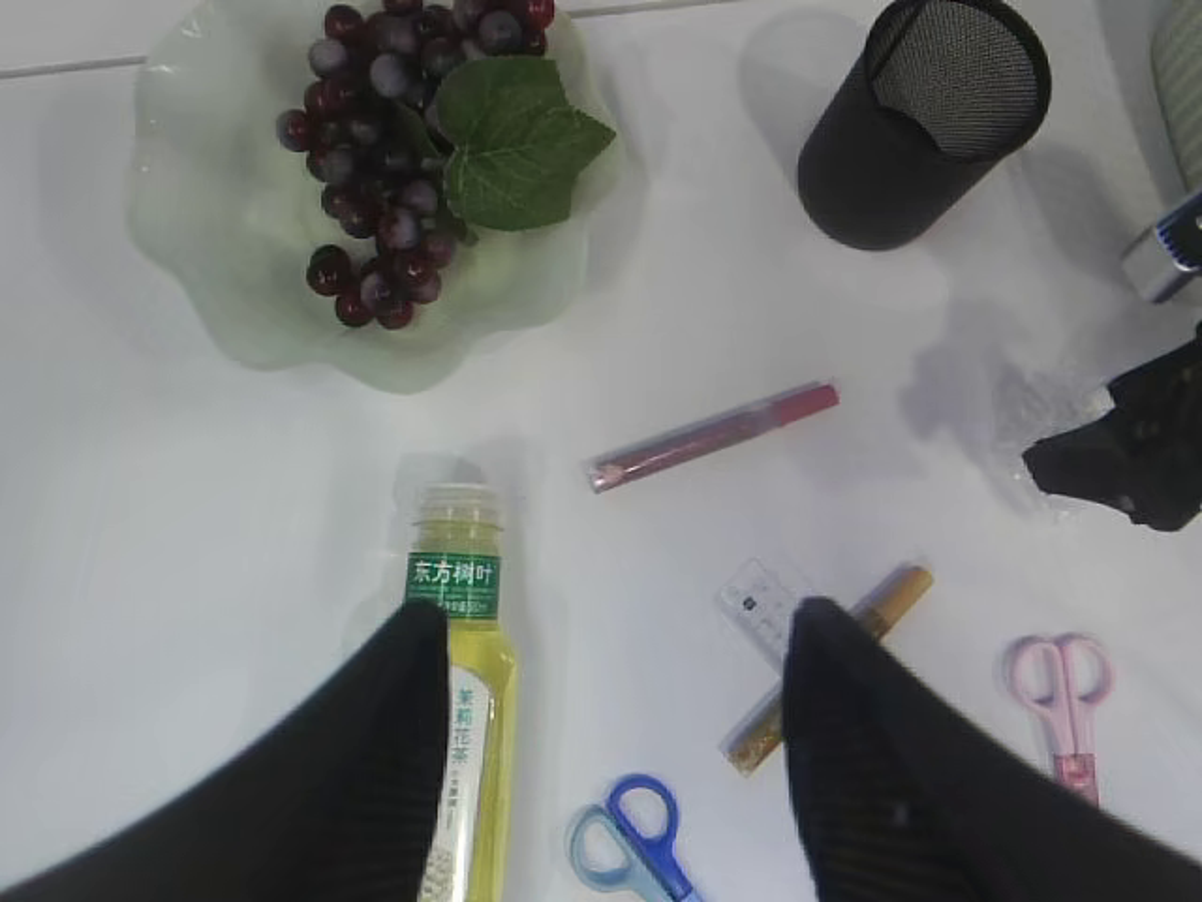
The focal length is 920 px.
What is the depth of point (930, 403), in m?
0.478
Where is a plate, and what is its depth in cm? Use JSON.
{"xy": [228, 215], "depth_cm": 44.9}
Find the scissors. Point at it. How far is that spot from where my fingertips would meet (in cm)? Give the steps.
Where the fingertips would meet: pixel (619, 664), depth ≈ 12.0 cm
Scissors: pixel (652, 874), depth ≈ 41.7 cm
Ahead = object depth - fingertip depth = 41.7 - 12.0 = 29.7 cm
Right of the fingertips ≈ 2.0 cm
Down from the fingertips ≈ 17.2 cm
Distance = sqrt(ahead^2 + right^2 + down^2) = sqrt(29.7^2 + 2.0^2 + 17.2^2) = 34.4 cm
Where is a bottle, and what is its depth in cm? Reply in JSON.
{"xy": [457, 553], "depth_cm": 39.2}
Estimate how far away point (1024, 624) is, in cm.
46.0
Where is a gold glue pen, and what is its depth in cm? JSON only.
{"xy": [761, 731], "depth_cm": 43.3}
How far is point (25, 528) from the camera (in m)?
0.427
